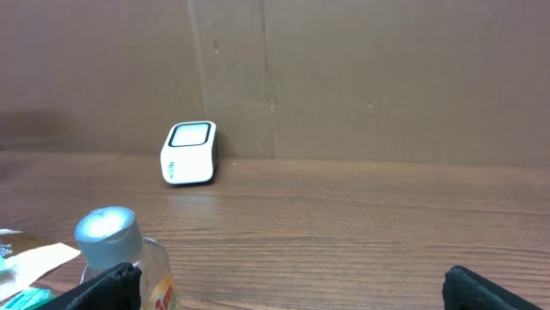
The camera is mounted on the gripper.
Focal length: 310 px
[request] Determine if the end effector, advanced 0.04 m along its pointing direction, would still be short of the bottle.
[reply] yes
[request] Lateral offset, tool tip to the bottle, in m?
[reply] left: 0.103 m
